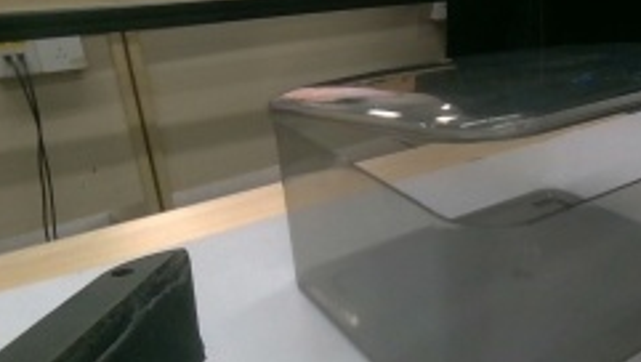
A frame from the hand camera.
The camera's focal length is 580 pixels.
### Which object, the point at (131, 177) or the point at (623, 246), has more distance to the camera?
Looks like the point at (131, 177).

### Which lies at the greater depth: the point at (464, 14) or the point at (618, 219)?
The point at (464, 14) is deeper.

### Quick sanity check: the point at (238, 169) more than 370 cm out from the camera? Yes or no?
No

### What's the z-distance of the point at (51, 73) from the camera?
I'd estimate 133 cm.

### How far apart, point to point, are the point at (618, 219) and the point at (51, 73)?
About 133 cm apart.

### 80 cm: is the point at (200, 46) farther than that from the camera? Yes or no?
Yes

